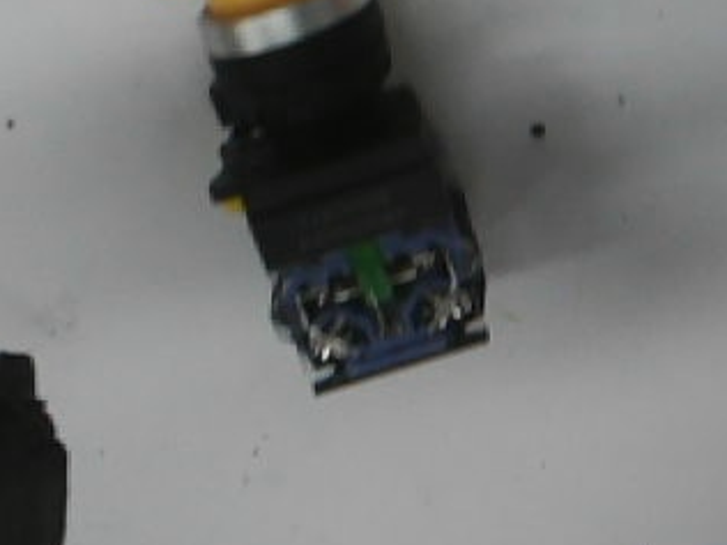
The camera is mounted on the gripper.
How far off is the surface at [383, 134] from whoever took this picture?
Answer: Approx. 18.3 cm
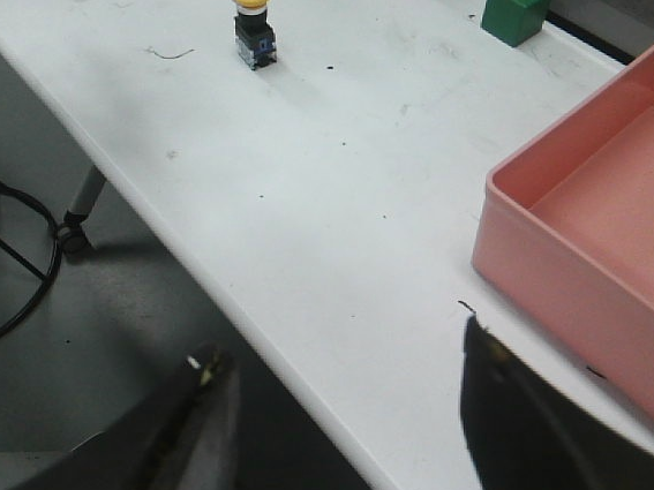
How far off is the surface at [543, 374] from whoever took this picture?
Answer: Approx. 40.5 cm
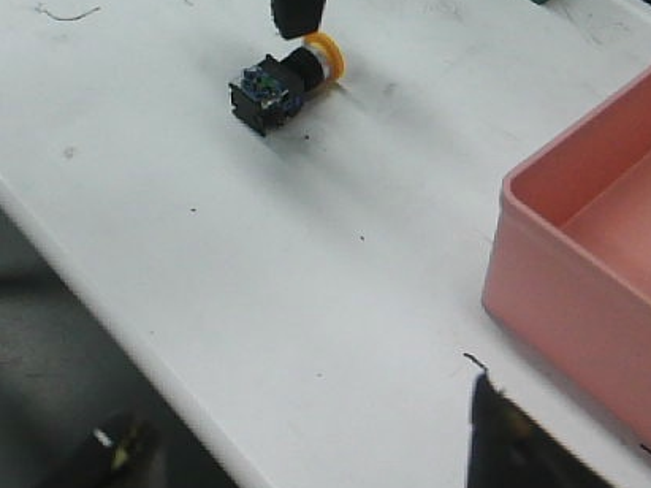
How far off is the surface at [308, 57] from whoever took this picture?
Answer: Approx. 52.7 cm
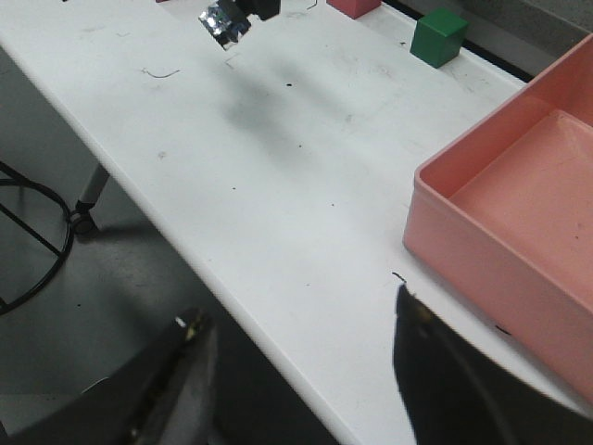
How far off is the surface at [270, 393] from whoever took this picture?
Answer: Approx. 107.3 cm
